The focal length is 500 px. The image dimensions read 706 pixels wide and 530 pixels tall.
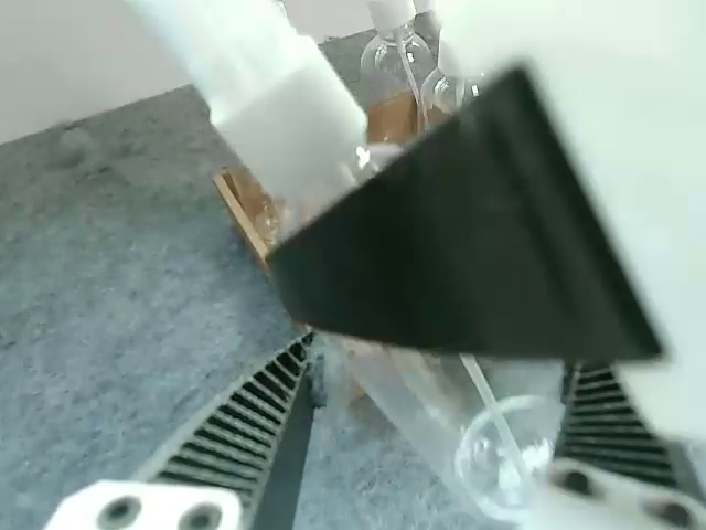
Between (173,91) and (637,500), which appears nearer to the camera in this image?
(637,500)

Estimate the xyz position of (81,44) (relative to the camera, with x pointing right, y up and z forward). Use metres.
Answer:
(-0.203, 0.165, 0.375)

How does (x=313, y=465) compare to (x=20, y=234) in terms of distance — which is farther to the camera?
(x=20, y=234)

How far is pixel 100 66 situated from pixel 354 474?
0.358 meters

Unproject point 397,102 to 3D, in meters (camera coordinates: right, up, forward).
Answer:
(0.027, 0.097, 0.298)

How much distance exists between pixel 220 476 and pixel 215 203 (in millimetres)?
276

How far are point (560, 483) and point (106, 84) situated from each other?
0.436 metres

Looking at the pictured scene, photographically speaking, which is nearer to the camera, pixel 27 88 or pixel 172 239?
pixel 172 239

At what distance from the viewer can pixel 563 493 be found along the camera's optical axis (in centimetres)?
7.2

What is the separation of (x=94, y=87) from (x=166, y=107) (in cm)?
5.5

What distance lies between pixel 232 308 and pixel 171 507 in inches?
8.48

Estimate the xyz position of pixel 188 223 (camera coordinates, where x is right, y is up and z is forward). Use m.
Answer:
(-0.108, 0.027, 0.329)

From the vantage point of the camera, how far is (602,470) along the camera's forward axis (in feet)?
0.262

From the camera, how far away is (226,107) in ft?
0.245

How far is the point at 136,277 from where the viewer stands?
0.304 m

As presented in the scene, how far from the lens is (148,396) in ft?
0.838

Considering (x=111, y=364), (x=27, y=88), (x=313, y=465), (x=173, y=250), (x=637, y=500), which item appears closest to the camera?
(x=637, y=500)

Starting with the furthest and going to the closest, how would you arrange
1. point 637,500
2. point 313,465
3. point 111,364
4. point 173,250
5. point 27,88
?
point 27,88 > point 173,250 > point 111,364 > point 313,465 > point 637,500

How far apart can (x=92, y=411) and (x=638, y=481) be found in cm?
25.2

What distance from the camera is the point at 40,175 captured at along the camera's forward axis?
14.55 inches

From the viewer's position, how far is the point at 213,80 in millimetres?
73

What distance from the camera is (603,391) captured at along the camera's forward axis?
0.319 ft

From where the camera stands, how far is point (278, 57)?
73mm
